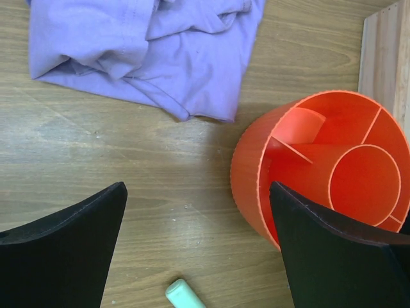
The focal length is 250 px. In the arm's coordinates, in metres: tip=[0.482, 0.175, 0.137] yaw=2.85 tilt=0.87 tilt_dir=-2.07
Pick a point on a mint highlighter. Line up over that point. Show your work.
Mint highlighter: at (186, 295)
Going straight down, the gripper lands at: (173, 171)
Error right in the picture: about 0.010 m
Error up in the picture: about -0.127 m
Picture right, in the arm's axes = (cos(yaw), sin(yaw)) = (cos(2.85), sin(2.85)) = (-0.958, 0.287)
Picture up, in the arm's axes = (-sin(yaw), cos(yaw)) = (-0.287, -0.958)
Move = error right * picture right + error up * picture up = 0.010 * (-0.958, 0.287) + (-0.127) * (-0.287, -0.958) = (0.027, 0.125) m
New position = tip + move = (0.482, 0.175) + (0.027, 0.125) = (0.509, 0.300) m
Distance to move = sqrt(0.027^2 + 0.125^2) = 0.128 m
Already lined up (within 0.02 m)? 0.128 >= 0.02, so no
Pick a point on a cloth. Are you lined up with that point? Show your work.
Cloth: at (141, 51)
Going straight down, the gripper lands at: (173, 171)
Error right in the picture: about -0.031 m
Error up in the picture: about 0.100 m
Picture right, in the arm's axes = (cos(yaw), sin(yaw)) = (cos(2.85), sin(2.85)) = (-0.958, 0.287)
Picture up, in the arm's axes = (-sin(yaw), cos(yaw)) = (-0.287, -0.958)
Move = error right * picture right + error up * picture up = -0.031 * (-0.958, 0.287) + 0.100 * (-0.287, -0.958) = (0.001, -0.105) m
New position = tip + move = (0.482, 0.175) + (0.001, -0.105) = (0.483, 0.070) m
Distance to move = sqrt(0.001^2 + (-0.105)^2) = 0.105 m
Lined up (within 0.02 m)? 0.105 >= 0.02, so no
